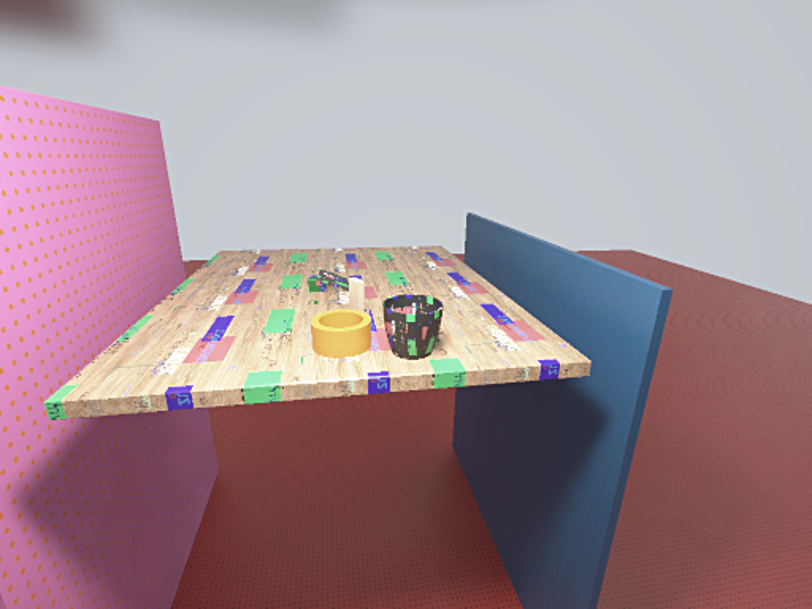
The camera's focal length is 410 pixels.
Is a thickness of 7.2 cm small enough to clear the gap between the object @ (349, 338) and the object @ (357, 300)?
no
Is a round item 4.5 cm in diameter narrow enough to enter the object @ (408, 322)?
yes
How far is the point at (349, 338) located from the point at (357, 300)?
approx. 14.4 cm
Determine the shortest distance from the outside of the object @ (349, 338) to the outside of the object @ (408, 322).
approx. 2.6 cm
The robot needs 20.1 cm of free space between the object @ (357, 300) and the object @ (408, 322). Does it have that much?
no
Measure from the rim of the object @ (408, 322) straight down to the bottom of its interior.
approx. 7.8 cm
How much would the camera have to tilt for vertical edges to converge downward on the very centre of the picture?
approx. 71°
